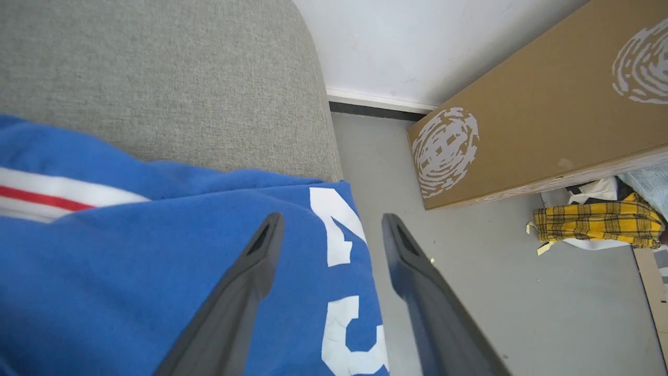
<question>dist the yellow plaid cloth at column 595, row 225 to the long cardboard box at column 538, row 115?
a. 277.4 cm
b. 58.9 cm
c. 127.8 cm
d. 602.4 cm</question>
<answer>b</answer>
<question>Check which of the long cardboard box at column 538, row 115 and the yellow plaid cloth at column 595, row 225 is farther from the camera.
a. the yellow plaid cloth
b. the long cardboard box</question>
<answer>a</answer>
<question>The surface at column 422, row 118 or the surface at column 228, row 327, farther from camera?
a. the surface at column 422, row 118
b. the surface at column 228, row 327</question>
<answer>a</answer>
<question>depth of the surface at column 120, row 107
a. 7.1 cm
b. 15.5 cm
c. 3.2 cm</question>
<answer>b</answer>
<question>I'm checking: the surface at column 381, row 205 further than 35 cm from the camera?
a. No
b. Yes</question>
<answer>b</answer>
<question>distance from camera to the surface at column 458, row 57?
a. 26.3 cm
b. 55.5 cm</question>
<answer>b</answer>
